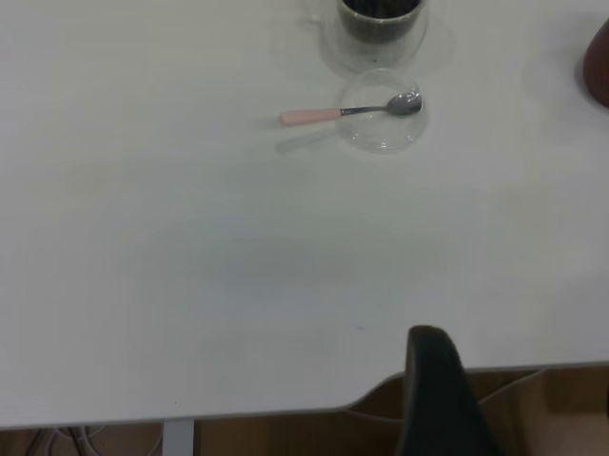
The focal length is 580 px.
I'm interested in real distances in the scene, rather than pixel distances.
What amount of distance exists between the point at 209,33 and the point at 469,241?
336mm

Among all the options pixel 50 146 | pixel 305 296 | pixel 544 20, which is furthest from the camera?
pixel 544 20

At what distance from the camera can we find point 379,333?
47.1 centimetres

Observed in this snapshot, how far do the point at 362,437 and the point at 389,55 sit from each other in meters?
0.789

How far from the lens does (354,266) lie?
0.494 meters

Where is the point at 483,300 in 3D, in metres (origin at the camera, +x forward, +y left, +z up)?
(0.483, -0.143, -0.055)

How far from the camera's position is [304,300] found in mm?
481

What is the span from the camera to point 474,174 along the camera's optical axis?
0.533 m

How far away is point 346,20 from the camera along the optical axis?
1.756ft

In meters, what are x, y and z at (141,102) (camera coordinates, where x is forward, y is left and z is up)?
(0.563, 0.163, 0.128)

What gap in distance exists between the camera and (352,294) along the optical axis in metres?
0.484

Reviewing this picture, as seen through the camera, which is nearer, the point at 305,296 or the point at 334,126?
the point at 305,296

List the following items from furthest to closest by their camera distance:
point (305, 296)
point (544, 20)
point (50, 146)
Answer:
point (544, 20)
point (50, 146)
point (305, 296)

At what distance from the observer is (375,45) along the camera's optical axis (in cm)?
54.6

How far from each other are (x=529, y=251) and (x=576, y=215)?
57mm

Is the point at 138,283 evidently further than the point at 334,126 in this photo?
No

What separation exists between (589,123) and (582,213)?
0.322 feet

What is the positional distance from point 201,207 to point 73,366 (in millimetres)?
165

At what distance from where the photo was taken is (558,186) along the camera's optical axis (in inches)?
20.75

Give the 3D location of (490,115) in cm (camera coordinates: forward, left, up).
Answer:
(55.9, -17.1, 11.4)

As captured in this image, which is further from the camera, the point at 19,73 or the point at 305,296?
the point at 19,73

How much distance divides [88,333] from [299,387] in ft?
0.570

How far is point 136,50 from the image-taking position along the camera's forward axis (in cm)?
59.0
